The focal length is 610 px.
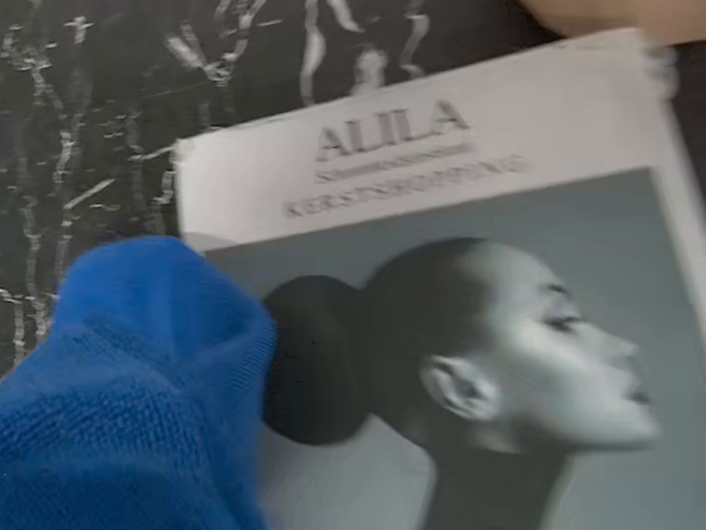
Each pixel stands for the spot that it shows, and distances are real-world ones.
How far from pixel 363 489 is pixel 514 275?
86mm

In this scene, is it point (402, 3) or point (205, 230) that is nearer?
point (205, 230)

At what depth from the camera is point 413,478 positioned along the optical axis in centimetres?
22.3

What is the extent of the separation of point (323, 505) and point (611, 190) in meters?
0.140

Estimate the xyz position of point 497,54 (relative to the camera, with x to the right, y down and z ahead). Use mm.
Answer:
(58, -85, 284)

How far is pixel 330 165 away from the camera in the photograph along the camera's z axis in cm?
24.5

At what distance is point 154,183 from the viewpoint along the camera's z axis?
285 millimetres

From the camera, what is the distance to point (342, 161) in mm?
245

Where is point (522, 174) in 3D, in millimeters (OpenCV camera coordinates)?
(56, -31, 239)

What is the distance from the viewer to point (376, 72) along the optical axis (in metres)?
0.288

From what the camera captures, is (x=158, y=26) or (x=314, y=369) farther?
(x=158, y=26)

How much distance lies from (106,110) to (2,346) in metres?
0.125

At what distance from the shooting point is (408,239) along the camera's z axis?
238mm

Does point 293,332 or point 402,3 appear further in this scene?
point 402,3

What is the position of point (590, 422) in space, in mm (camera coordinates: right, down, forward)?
(70, 45, 225)

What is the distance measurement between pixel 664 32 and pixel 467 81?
0.072m

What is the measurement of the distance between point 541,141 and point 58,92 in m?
0.233

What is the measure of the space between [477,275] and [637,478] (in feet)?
0.231

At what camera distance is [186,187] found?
249mm

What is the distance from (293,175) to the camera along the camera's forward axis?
245 millimetres

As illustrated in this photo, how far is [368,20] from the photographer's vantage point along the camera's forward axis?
29.4 centimetres
